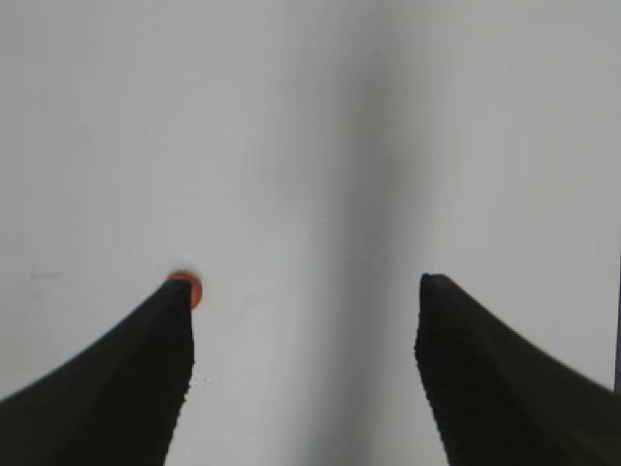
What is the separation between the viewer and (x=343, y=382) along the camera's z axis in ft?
1.23

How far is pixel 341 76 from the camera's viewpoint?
14.33 inches

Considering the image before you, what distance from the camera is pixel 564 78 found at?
0.37m

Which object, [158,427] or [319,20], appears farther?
[319,20]

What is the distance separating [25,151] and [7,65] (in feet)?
0.21

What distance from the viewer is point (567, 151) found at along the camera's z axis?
369 mm

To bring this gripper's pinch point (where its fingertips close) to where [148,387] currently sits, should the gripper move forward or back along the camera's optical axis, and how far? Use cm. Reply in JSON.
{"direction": "back", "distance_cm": 3.1}

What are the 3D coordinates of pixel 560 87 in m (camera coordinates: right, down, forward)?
(0.189, -0.097, 0.367)

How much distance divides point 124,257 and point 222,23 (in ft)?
0.63

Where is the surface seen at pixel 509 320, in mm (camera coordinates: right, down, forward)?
(153, 82, 373)

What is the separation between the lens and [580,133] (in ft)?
1.21

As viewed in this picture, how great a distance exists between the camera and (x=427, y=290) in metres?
0.11

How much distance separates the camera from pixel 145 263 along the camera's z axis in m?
0.37

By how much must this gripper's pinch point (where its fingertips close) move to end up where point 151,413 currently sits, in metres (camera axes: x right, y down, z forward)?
(-0.030, 0.013, -0.029)

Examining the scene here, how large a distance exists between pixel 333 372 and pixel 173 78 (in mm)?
257

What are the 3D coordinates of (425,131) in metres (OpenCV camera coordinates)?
(0.087, -0.064, 0.368)

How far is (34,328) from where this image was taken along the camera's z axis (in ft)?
1.20

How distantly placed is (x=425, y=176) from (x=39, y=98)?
0.30m

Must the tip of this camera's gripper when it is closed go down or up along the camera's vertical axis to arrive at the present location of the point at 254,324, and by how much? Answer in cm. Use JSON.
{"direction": "down", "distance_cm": 6.0}

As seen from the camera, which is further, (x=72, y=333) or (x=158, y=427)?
(x=72, y=333)

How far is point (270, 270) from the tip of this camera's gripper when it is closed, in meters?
0.25

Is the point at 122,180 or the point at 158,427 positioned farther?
the point at 122,180

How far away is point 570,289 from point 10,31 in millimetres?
467

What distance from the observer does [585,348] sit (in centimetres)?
37.4

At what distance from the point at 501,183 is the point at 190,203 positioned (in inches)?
9.45
